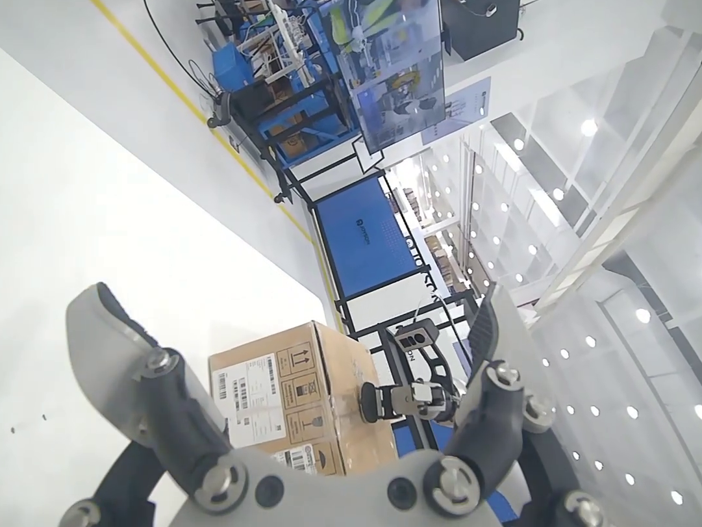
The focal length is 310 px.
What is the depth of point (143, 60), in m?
1.747
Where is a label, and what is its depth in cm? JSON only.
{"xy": [247, 389], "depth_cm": 39.0}
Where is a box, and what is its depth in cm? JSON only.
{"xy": [285, 392], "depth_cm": 37.3}
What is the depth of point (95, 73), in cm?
132.0
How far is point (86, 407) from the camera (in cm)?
25.1
